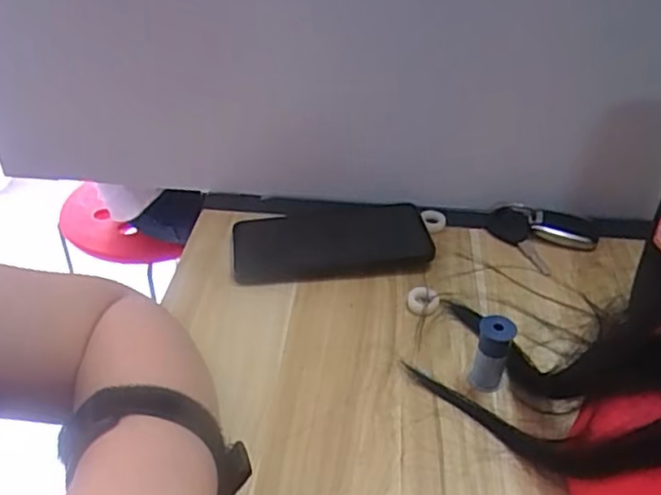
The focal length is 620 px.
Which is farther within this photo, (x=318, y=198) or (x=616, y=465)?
(x=318, y=198)

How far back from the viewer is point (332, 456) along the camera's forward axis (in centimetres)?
36.3

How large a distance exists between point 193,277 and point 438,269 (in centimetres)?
19.6

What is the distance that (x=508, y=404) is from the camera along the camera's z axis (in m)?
0.395

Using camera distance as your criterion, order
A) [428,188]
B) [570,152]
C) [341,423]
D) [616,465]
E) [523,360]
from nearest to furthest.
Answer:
[616,465] < [341,423] < [523,360] < [570,152] < [428,188]

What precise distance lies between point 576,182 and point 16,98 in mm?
492

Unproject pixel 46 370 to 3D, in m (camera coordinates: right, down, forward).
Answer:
(-0.138, 0.060, 0.301)

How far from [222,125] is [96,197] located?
682 mm

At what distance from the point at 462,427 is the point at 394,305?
0.111m

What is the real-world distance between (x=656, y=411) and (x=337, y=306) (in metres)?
0.231

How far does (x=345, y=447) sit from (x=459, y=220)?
10.04 inches

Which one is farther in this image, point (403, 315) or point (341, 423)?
point (403, 315)

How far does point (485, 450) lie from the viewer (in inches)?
14.60

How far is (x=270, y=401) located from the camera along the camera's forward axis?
1.285 feet

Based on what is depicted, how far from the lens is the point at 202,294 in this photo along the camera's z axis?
0.475 m

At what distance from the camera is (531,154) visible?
19.31 inches

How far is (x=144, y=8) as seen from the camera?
1.213 ft

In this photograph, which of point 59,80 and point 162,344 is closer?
point 162,344

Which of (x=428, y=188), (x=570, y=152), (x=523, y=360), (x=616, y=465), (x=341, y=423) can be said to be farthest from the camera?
(x=428, y=188)

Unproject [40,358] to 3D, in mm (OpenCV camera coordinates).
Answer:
(-142, 55, 302)

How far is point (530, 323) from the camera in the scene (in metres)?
0.455

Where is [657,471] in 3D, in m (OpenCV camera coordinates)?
(0.149, 0.102, 0.282)

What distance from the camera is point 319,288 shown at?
19.04 inches
